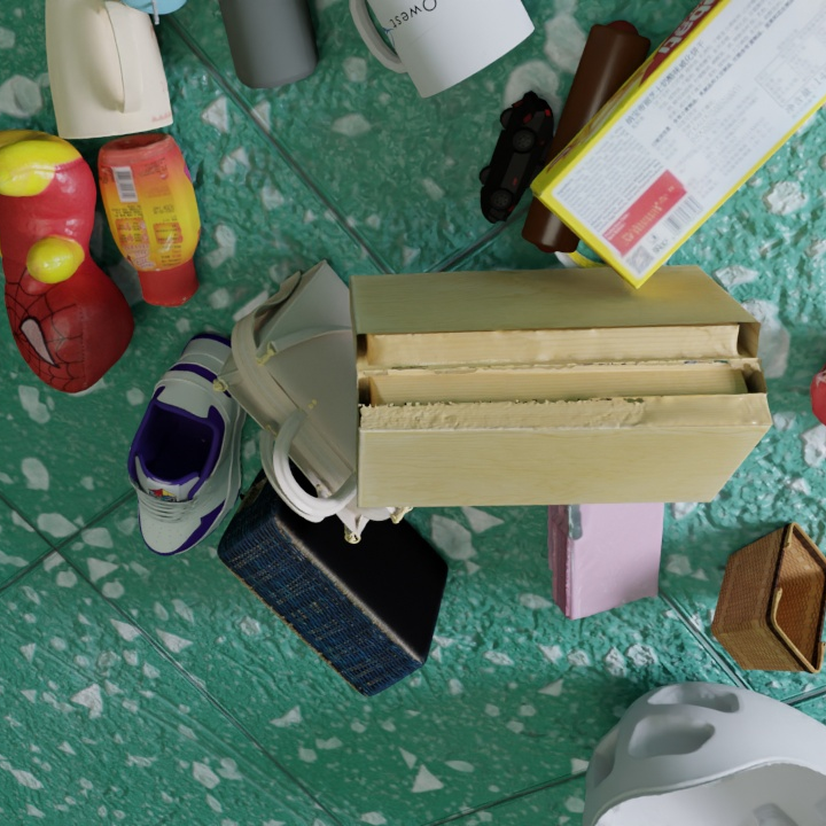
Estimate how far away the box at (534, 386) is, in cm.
69.0
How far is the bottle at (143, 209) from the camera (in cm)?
83.9
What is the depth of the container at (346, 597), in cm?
90.1
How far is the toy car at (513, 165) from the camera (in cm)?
73.4
